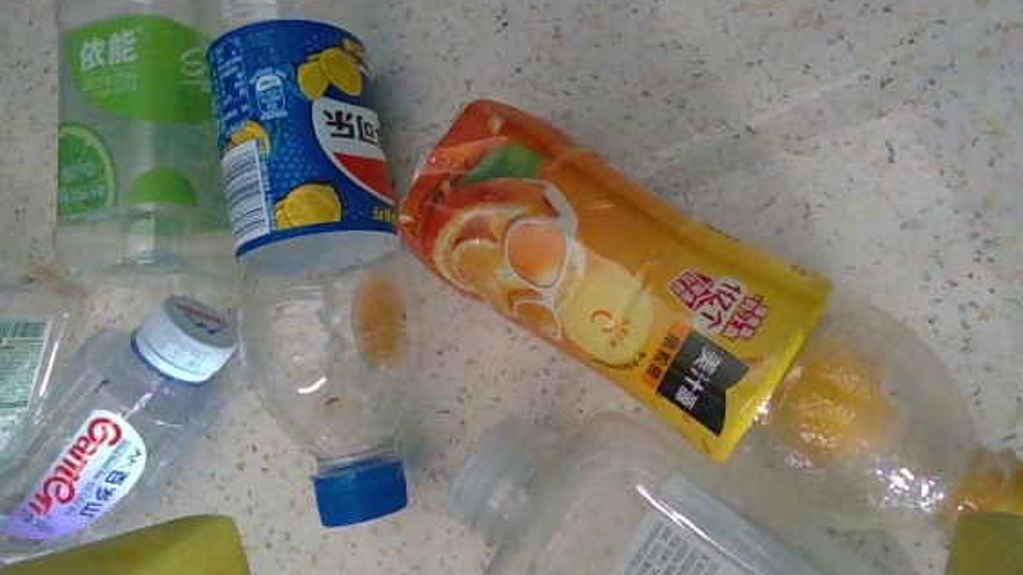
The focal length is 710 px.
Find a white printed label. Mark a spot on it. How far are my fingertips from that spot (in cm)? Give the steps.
Where the fingertips would meet: at (593, 550), depth ≈ 9.3 cm
White printed label: at (98, 465), depth ≈ 25.6 cm
Ahead = object depth - fingertip depth = 25.6 - 9.3 = 16.3 cm
Right of the fingertips ≈ -17.8 cm
Down from the fingertips ≈ 3.1 cm
Straight-line distance = sqrt(ahead^2 + right^2 + down^2) = sqrt(16.3^2 + (-17.8)^2 + 3.1^2) = 24.3 cm
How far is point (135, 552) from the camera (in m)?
0.078
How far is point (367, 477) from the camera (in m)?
0.235
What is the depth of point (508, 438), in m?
0.223
